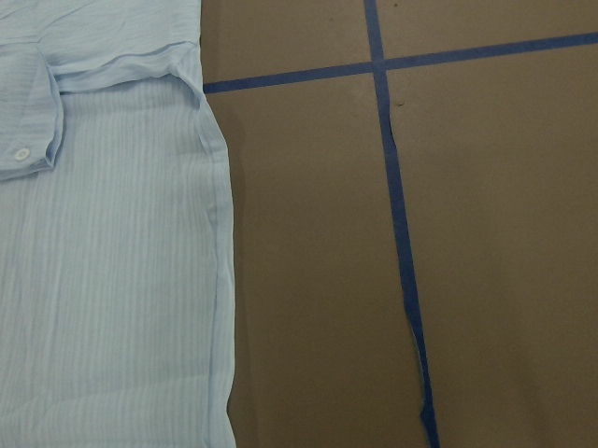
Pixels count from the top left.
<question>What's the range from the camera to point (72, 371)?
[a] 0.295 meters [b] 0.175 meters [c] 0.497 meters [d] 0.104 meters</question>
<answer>[a]</answer>
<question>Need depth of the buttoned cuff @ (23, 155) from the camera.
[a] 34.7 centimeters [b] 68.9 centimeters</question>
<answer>[a]</answer>
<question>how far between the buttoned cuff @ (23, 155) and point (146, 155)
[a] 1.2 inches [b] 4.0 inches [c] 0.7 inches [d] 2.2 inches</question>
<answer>[b]</answer>
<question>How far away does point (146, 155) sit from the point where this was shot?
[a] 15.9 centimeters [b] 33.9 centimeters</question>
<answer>[b]</answer>
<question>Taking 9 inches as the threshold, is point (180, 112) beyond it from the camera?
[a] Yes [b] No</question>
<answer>[a]</answer>
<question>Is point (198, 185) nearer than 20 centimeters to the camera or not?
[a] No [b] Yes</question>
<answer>[a]</answer>
